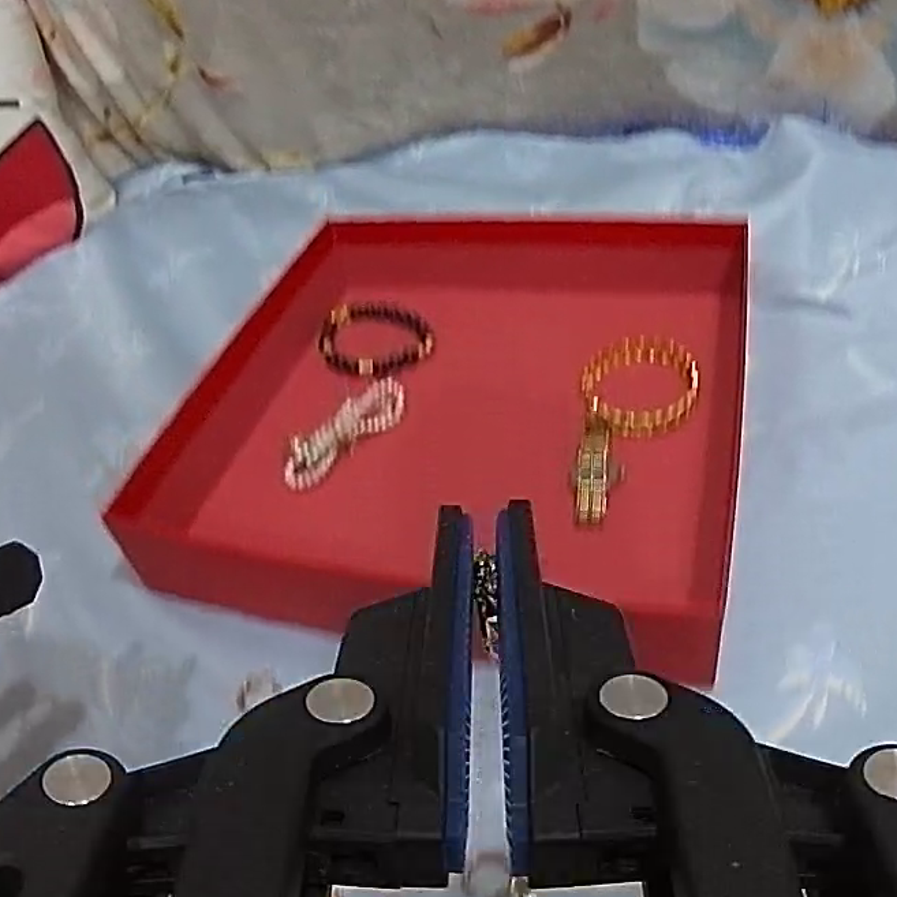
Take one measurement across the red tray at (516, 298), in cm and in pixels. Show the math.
Real size: about 25.0 cm
Edge pixels: (198, 382), (737, 456)
Apparent size = sqrt((737 - 198)^2 + (456 - 382)^2) = 544 px
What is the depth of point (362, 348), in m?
0.458
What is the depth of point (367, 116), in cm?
62.1
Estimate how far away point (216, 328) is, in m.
0.492
